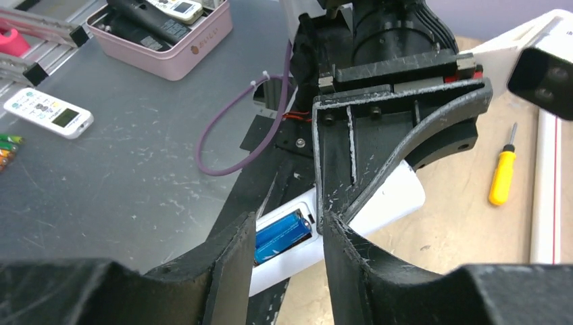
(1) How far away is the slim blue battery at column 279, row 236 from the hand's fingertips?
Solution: 0.048 metres
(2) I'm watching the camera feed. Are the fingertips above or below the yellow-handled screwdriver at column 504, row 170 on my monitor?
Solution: below
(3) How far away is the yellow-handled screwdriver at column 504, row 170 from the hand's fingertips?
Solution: 0.368 metres
